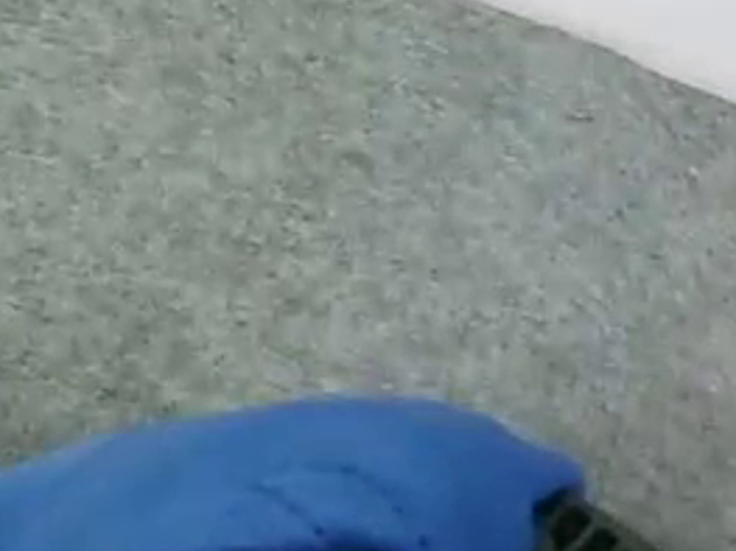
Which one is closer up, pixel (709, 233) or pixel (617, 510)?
Pixel (617, 510).
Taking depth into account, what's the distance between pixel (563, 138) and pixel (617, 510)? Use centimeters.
Roughly 14.3 cm.
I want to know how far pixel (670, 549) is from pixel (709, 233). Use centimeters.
Roughly 12.6 cm.
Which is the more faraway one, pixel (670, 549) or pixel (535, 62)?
Pixel (535, 62).
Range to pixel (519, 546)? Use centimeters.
Roughly 12.2 cm.
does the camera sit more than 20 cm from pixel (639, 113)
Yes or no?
Yes.
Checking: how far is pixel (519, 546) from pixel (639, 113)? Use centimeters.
Roughly 37.7 cm.
